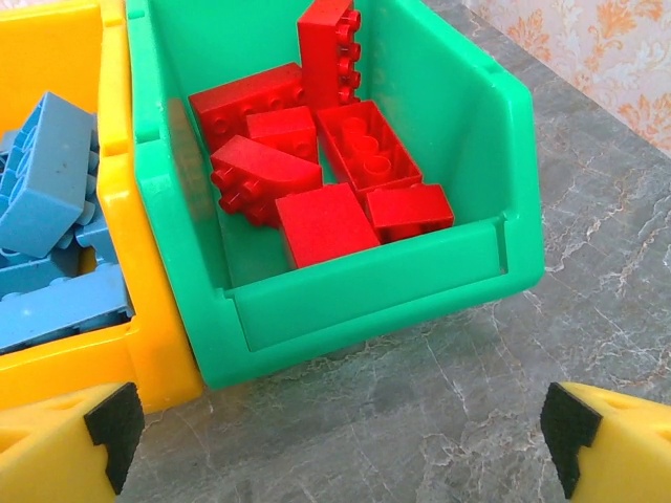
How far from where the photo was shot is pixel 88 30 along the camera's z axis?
0.617ft

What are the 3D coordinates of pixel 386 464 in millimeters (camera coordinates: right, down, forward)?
(16, 73, 136)

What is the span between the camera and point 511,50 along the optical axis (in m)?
0.303

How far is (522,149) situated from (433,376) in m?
0.087

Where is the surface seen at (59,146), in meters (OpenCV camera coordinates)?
(-0.110, -0.040, 0.159)

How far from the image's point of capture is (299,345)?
128mm

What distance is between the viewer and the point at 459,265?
0.138 meters

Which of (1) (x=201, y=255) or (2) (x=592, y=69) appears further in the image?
(2) (x=592, y=69)

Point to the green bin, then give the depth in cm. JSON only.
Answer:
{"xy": [367, 299], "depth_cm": 13.2}

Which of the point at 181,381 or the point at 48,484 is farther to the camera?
the point at 181,381

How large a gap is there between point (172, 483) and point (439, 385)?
9.8cm

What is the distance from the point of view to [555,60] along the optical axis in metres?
0.346

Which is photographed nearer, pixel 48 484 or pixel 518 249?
pixel 48 484

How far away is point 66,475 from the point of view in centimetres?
7.0

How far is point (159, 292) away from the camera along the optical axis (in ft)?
0.377

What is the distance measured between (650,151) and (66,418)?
0.939ft

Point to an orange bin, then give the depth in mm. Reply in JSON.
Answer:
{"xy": [157, 356], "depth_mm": 118}

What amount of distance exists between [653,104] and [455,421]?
0.900 feet

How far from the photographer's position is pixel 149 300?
115 mm
